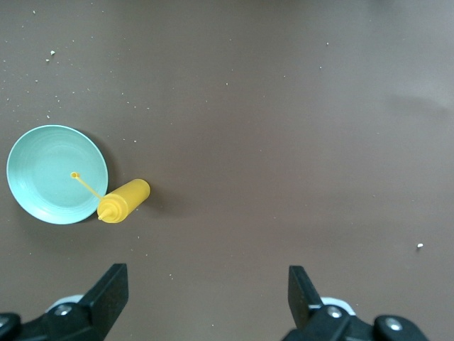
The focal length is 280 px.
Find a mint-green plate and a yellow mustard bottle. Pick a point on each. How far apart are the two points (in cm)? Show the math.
Mint-green plate: pixel (50, 152), depth ≈ 54.7 cm
Yellow mustard bottle: pixel (117, 204), depth ≈ 42.0 cm
Gap in the image plane ≈ 20.8 cm
Depth gap = 54.7 − 42.0 = 12.7 cm
Total distance = √(gap in the image plane² + depth gap²) = √(20.8² + 12.7²) = 24.4 cm
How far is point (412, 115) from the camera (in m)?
0.55
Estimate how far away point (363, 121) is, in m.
0.55
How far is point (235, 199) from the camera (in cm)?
57.0
